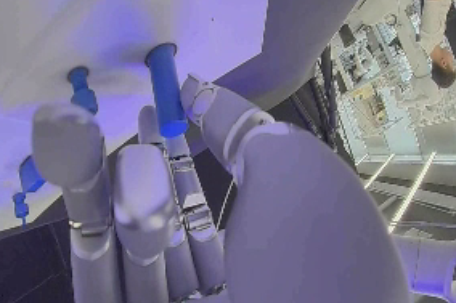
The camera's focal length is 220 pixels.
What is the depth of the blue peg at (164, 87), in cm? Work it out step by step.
Real span: about 4.6 cm
Opposite edges: (159, 46), (172, 138)
Span in the image = sqrt((172 - 159)^2 + (138 - 46)^2) = 93 px
Depth = focal length * real span / span in the image = 220 * 4.6 / 93 = 10.9 cm
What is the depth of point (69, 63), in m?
0.082
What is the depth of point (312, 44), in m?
0.304
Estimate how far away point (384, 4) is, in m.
1.850
